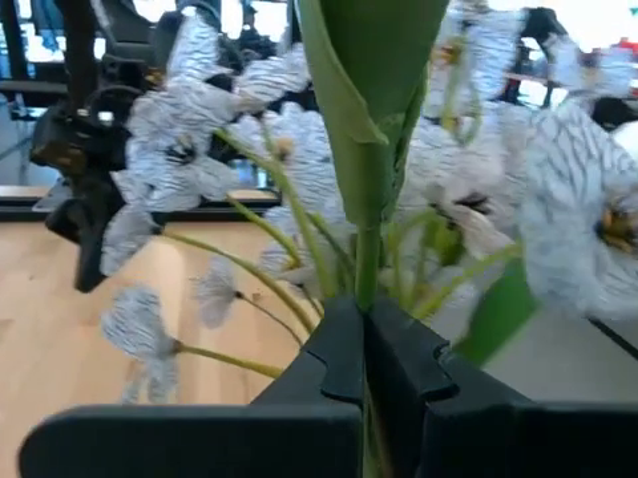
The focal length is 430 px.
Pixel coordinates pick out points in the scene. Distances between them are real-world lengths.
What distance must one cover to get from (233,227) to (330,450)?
810mm

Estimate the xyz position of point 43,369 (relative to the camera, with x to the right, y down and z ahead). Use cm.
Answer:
(-29.2, 13.9, 44.8)

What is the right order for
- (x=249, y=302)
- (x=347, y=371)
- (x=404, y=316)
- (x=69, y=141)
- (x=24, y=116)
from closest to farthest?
1. (x=347, y=371)
2. (x=404, y=316)
3. (x=69, y=141)
4. (x=249, y=302)
5. (x=24, y=116)

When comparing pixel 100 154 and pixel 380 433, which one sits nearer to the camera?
pixel 380 433

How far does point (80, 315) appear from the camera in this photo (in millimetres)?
538

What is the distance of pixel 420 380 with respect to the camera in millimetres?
63

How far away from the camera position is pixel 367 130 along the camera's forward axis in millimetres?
80

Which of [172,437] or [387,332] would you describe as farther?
[387,332]

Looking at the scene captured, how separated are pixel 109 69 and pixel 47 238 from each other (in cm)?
46.8

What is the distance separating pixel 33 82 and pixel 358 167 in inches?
59.37

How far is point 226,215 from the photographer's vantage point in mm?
852

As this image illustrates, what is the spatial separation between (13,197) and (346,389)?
954mm

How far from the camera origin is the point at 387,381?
0.248 feet

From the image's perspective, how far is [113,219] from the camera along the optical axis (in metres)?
0.34

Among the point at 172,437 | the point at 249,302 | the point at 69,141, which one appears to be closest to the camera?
the point at 172,437

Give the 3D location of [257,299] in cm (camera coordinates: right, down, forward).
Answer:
(-8.8, 8.7, 61.4)

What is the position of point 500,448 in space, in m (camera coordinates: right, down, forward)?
(0.016, 0.019, 0.038)

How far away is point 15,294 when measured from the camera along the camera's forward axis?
0.56 m

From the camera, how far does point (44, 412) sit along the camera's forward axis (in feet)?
1.31

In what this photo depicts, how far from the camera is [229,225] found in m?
0.84

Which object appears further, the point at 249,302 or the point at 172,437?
the point at 249,302

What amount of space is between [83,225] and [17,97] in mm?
1216

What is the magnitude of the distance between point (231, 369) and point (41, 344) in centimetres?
21.9
